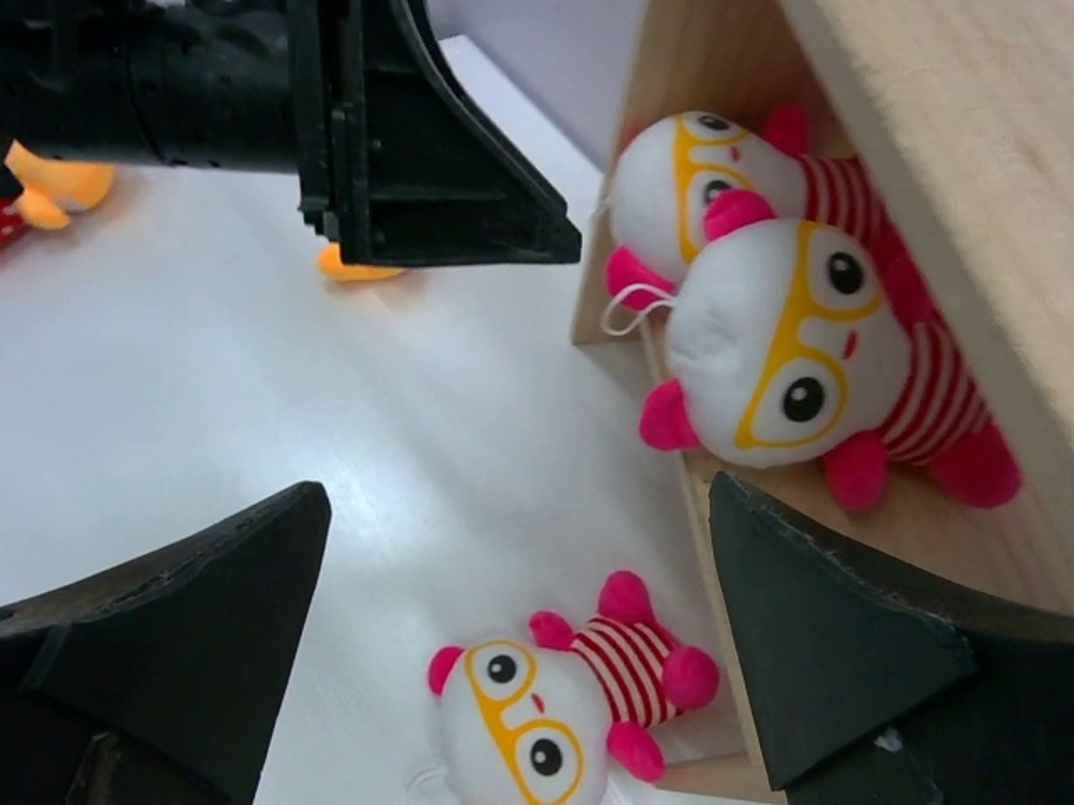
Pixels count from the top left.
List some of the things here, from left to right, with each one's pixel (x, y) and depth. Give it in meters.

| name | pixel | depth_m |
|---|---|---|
| white panda plush toy | [546, 718] | 0.414 |
| white panda plush toy | [665, 181] | 0.368 |
| white panda plush toy | [787, 339] | 0.300 |
| wooden box | [962, 114] | 0.181 |

